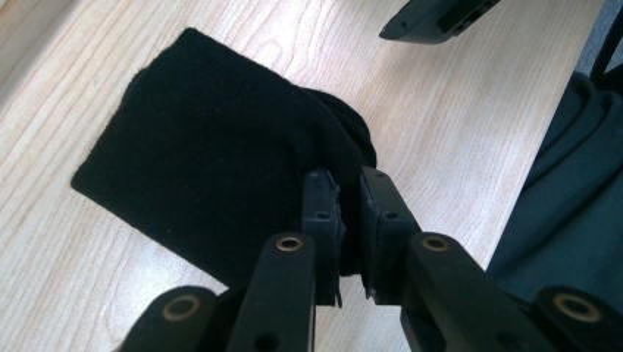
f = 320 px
Calculate the distance from the black folded cloth near x=206, y=147 to the point at x=356, y=232. (in m) -> Roughly 0.052 m
Judging from the image, how far is the dark sleeve near x=573, y=206 from the point at x=55, y=203? (in m) -> Roughly 0.288 m
What's the distance from my viewpoint to the black folded cloth near x=206, y=147? (in m) -> Roughly 0.097 m
What distance is there between the point at x=2, y=125 and the point at x=337, y=170? (in m) -> Roughly 0.143 m
Quick check: how far is the point at x=348, y=198 from the point at x=529, y=157? (in m) -> Roughly 0.107 m
I want to know how far the point at x=529, y=157 is from the camera. (in m) -> Roughly 0.149 m
